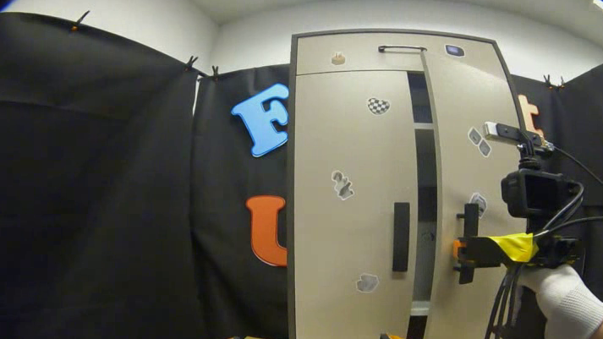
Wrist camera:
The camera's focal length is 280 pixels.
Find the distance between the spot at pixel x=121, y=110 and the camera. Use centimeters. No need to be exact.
The spot at pixel x=121, y=110 sits about 78cm away.
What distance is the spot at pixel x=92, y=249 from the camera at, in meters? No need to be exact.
0.62m from the camera.
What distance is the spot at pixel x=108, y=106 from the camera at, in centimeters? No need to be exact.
Roughly 74cm.
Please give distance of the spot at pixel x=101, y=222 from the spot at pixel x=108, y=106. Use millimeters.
That's roughly 444mm.
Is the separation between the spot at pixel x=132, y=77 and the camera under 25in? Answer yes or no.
No
